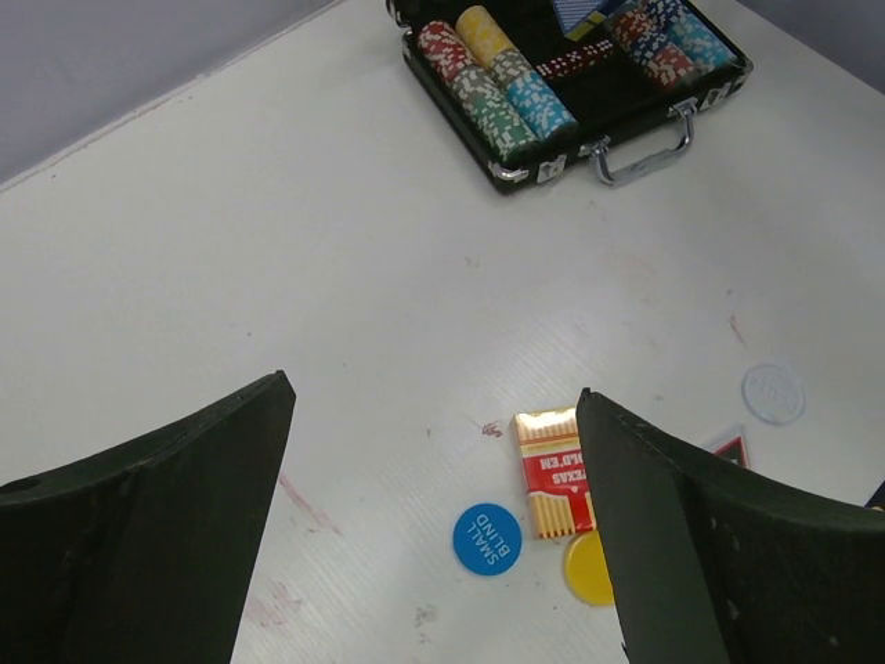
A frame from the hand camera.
**Question:** Exercise: find the lateral displacement from the fingertips to the yellow disc @ x=588, y=580. Answer in mm. Use signs: + is right.
**Answer:** +108

**Question:** How far does the hand have to reach forward to get level with the yellow disc @ x=588, y=580? Answer in mm.
**Answer:** 32

